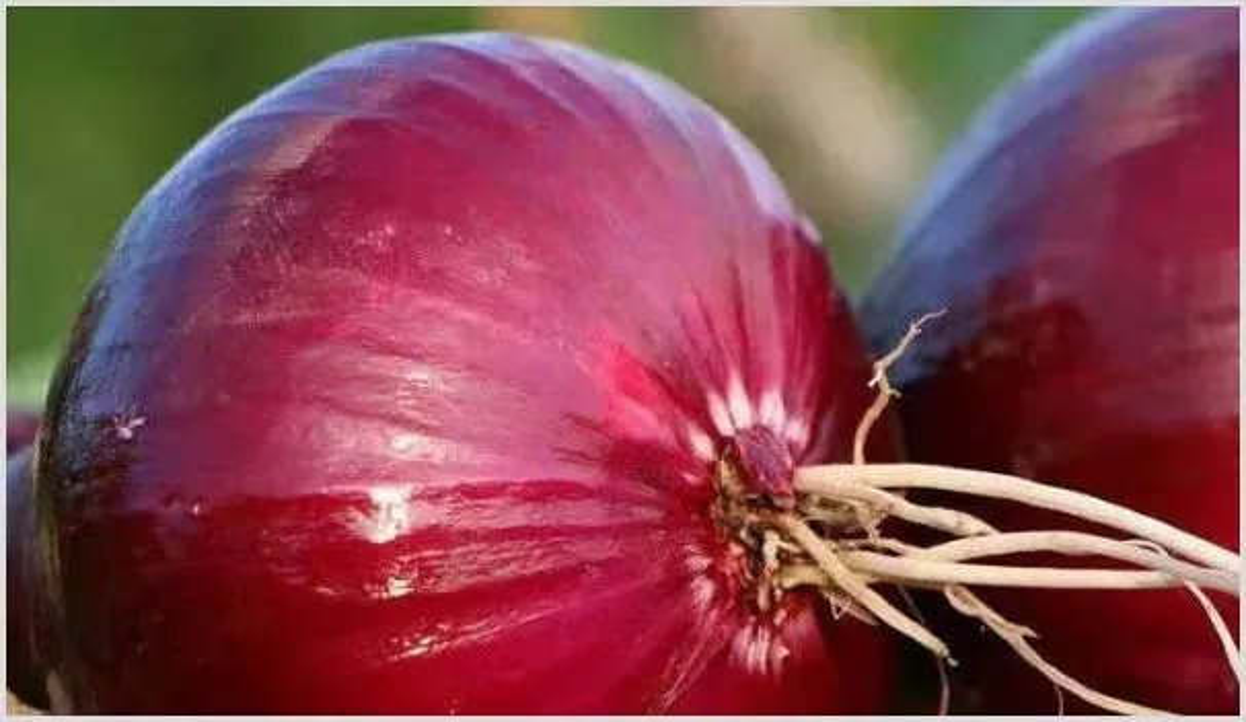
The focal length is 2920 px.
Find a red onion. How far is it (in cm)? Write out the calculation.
Pixel: (449, 406)
Edge pixels: (42, 486), (850, 326)
Size in pixels = √((850 - 42)² + (486 - 326)²) = 824 px
Real size ≈ 7.3 cm
Depth = focal length · real size / size in pixels = 2920 · 7.3 / 824 = 25.9 cm
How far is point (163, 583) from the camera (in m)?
0.254
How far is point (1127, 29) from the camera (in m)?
0.322
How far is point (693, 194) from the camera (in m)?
0.277
